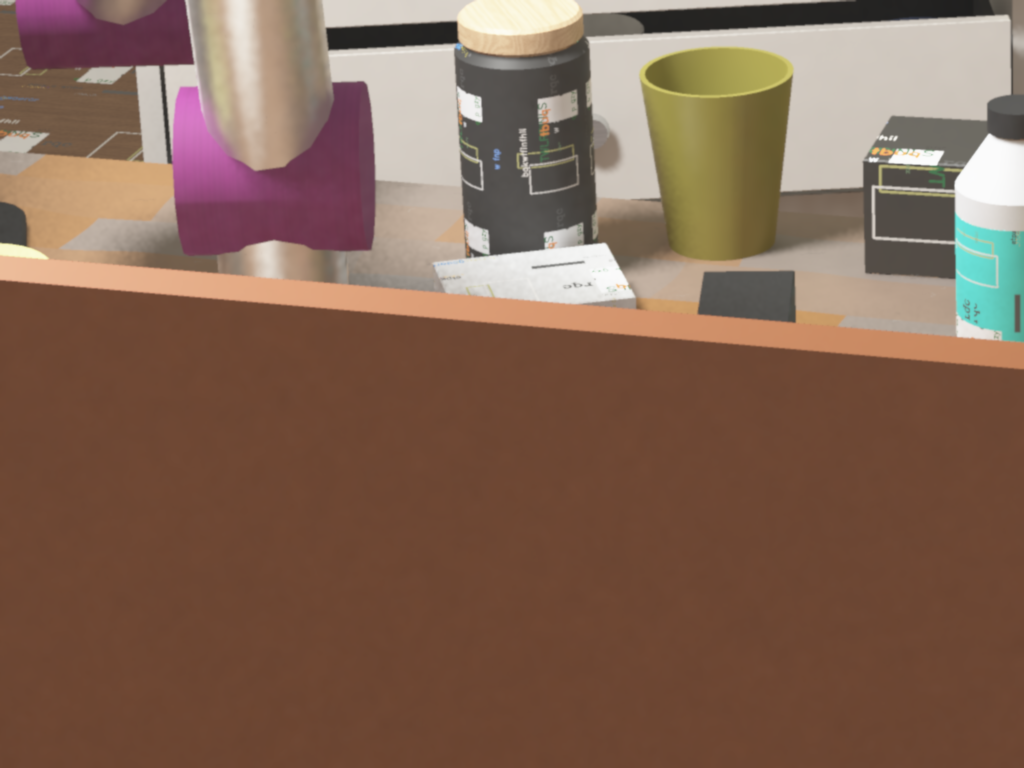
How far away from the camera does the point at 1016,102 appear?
2194 mm

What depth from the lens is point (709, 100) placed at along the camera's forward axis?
2.338 meters

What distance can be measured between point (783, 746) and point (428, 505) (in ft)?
0.444

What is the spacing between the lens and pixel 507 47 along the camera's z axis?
2304 mm

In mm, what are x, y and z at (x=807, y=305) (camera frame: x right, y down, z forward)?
(154, -41, 2323)

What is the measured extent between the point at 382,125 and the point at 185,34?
1.117 m

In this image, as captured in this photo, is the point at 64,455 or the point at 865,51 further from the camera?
the point at 865,51

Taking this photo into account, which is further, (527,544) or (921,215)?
(921,215)

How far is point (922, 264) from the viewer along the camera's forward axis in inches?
92.42

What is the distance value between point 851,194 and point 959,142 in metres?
1.117

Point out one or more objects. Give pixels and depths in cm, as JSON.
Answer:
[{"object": "cup", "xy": [718, 147], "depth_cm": 235.2}]

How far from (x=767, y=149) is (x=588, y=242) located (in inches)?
4.23

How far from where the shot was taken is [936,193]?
232.9 cm

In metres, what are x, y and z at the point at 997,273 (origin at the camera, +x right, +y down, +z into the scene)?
(0.240, -0.055, 2.196)

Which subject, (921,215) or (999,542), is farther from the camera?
(921,215)

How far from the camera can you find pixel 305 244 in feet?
7.105

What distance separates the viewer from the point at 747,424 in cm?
136.0

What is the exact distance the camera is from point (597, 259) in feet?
7.635
